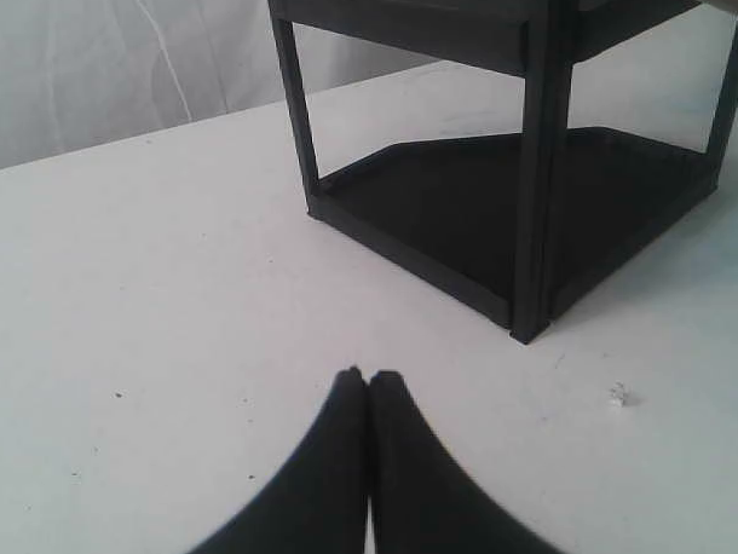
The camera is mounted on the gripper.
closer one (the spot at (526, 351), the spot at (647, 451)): spot at (647, 451)
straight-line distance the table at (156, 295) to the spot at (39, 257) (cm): 13.0
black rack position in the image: (531, 232)
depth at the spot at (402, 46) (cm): 30.3
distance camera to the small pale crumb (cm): 30.2
